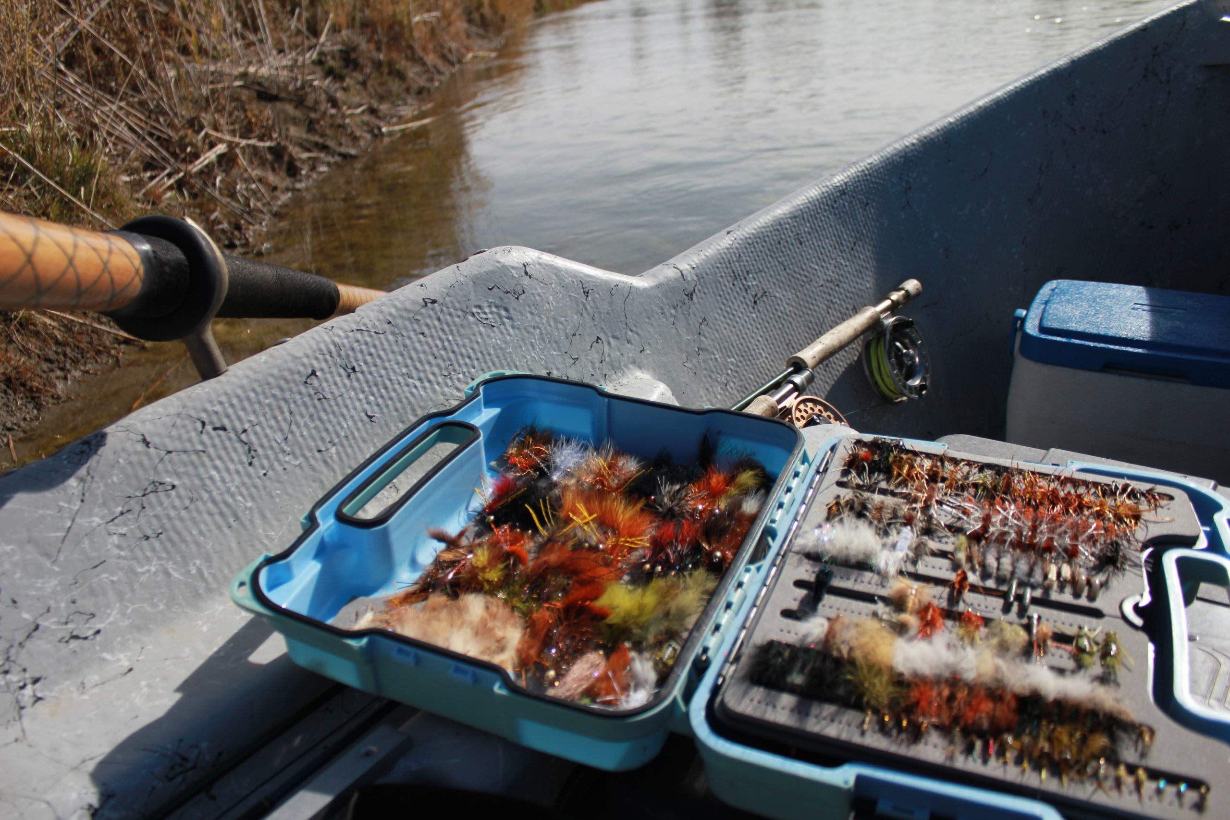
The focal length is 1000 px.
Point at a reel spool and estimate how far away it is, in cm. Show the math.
Pixel: (897, 361)
Opposite edges: (892, 317), (903, 401)
Span in the image = √((903 − 892)² + (401 − 317)²) = 85 px
Real span ≈ 8.4 cm
Distance from the camera = focal length × real span / span in the image = 1000 × 8.4 / 85 = 98.8 cm
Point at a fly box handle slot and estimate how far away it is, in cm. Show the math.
Pixel: (406, 473)
Opposite edges: (345, 522), (471, 424)
Span in the image = √((471 − 345)² + (522 − 424)²) = 160 px
Real span ≈ 10.0 cm
Distance from the camera = focal length × real span / span in the image = 1000 × 10.0 / 160 = 62.5 cm
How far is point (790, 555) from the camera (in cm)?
53.9
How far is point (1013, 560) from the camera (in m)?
0.52
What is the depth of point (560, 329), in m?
0.76
